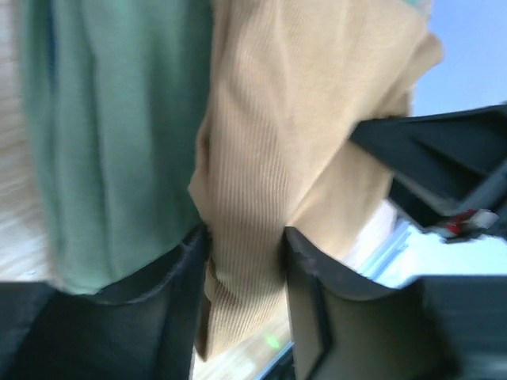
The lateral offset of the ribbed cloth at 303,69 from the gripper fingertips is 2.5 centimeters to the right.
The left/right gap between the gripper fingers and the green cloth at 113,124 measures 4.9 centimeters to the left.
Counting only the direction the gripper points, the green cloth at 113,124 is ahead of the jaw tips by 1.3 centimeters.
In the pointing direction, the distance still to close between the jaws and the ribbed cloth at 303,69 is 4.2 centimeters.
